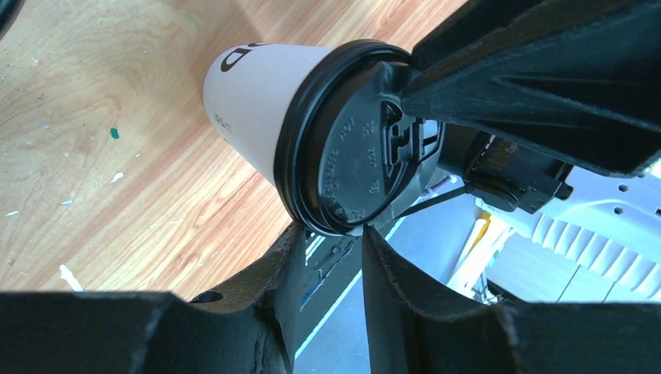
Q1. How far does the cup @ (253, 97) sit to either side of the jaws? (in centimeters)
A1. left: 3.5

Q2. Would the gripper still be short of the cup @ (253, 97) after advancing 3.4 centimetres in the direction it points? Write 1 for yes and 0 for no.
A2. 1

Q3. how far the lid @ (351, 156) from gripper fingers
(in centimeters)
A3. 3.6

